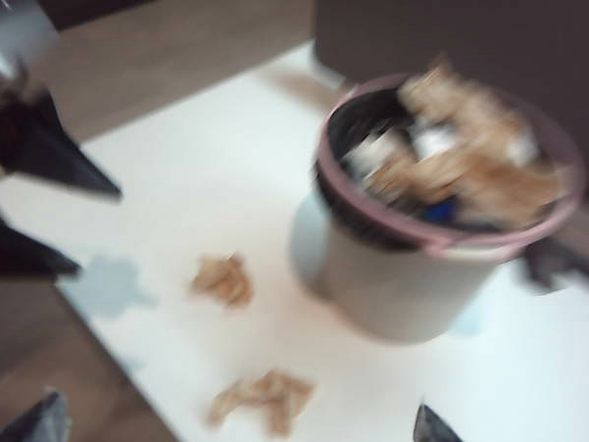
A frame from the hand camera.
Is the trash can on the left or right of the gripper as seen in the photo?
right
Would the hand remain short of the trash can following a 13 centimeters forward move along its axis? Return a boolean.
true
